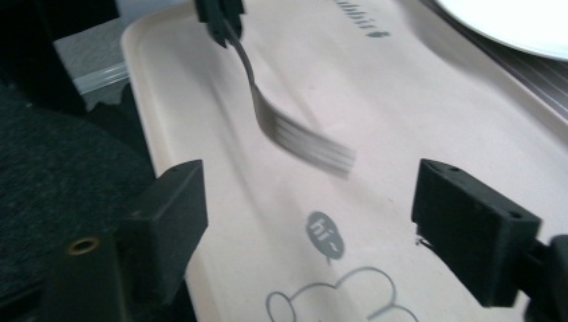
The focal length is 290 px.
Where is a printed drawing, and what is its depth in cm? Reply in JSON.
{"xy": [328, 235], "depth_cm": 18.2}
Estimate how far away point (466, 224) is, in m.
0.077
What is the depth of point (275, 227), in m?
0.187
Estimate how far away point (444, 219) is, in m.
0.086
